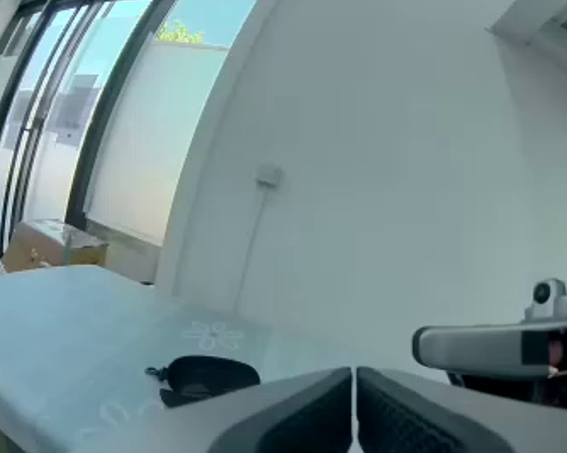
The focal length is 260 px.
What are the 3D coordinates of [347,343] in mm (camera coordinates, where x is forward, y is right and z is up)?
(985, 249, -494)

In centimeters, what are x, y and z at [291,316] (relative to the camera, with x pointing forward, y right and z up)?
(103.5, 2.2, -37.2)

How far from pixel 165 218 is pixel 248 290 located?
2.611 ft

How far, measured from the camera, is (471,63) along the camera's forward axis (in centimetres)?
92.1

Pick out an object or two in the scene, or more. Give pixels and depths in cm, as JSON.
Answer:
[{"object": "case", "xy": [206, 377], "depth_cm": 44.1}]

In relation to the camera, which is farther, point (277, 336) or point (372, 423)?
point (277, 336)

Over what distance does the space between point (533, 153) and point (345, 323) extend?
1.24m

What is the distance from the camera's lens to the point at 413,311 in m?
0.94

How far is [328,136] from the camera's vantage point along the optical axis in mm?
1029

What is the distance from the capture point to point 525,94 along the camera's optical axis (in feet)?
2.83

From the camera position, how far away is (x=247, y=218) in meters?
1.08

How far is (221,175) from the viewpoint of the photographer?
110.1 cm

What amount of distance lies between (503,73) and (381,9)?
2.323 ft

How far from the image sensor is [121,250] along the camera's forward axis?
1749mm

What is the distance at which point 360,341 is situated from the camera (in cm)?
97.4

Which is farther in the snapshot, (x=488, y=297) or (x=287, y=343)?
(x=488, y=297)

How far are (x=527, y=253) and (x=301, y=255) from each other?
1.07 m

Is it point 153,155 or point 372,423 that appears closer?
point 372,423
